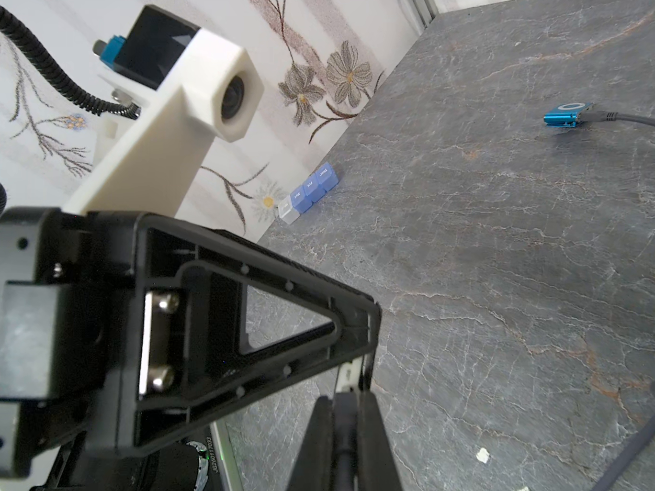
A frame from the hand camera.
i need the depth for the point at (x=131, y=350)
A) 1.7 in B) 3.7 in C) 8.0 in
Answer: B)
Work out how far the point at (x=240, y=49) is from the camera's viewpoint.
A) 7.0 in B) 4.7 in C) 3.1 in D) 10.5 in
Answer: B)
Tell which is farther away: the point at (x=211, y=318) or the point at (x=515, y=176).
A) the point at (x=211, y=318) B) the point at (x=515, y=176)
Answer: B)
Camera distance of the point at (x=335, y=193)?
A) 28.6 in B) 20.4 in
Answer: B)
